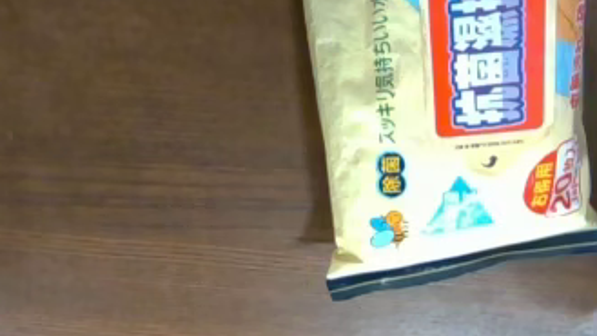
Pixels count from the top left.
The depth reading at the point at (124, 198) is 27.3 cm.
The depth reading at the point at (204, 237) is 28.5 cm.
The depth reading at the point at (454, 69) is 25.8 cm.
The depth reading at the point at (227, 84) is 27.2 cm.
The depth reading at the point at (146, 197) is 27.6 cm.
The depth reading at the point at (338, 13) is 25.9 cm.
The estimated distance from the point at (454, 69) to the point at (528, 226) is 8.1 cm.
